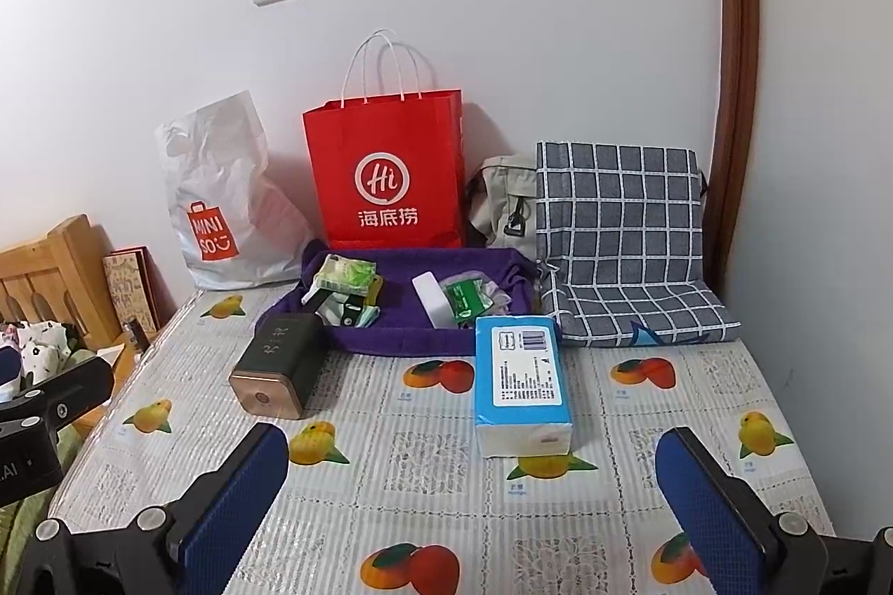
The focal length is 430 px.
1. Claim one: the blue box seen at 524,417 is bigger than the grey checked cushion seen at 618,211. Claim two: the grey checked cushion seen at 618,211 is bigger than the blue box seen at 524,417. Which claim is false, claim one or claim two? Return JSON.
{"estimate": "claim one"}
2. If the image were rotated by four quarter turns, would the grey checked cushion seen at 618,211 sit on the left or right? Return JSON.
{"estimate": "right"}
